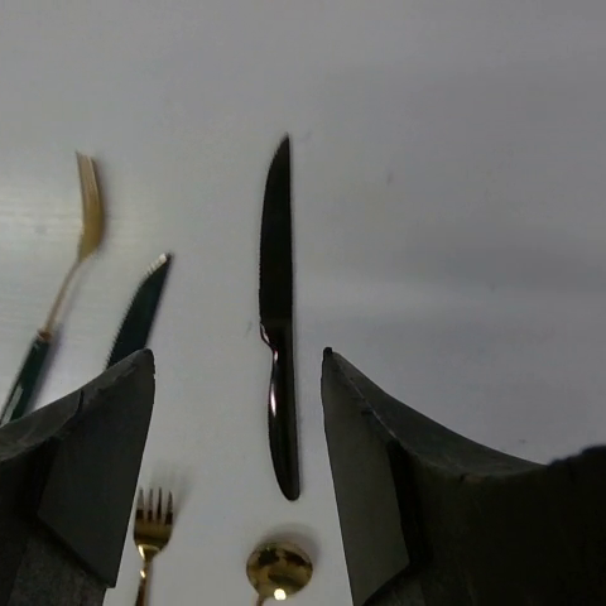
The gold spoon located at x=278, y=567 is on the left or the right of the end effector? right
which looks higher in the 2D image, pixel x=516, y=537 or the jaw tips The jaw tips
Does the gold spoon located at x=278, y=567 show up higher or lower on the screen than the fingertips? Lower
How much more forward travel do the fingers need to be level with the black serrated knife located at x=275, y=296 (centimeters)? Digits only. 10.7
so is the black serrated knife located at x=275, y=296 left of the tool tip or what No
